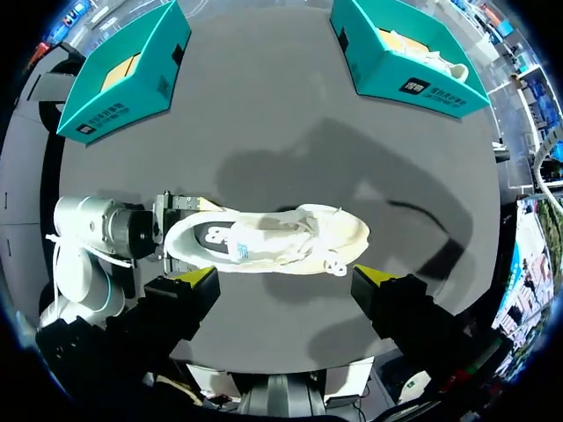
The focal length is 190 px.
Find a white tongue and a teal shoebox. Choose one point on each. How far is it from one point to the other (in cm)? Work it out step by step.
White tongue: at (249, 243), depth ≈ 22.0 cm
Teal shoebox: at (383, 74), depth ≈ 23.1 cm
Offset across the image ≈ 34.8 cm
Depth offset = 23.1 - 22.0 = 1.1 cm
Straight-line distance = √(offset across the image² + depth offset²) = √(34.8² + 1.1²) = 34.8 cm
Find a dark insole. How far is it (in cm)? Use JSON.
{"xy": [209, 233], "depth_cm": 26.3}
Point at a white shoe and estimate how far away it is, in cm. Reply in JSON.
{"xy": [311, 239], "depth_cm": 22.5}
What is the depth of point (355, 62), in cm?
27.7
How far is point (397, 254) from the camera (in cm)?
31.1
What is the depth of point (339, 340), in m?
0.31
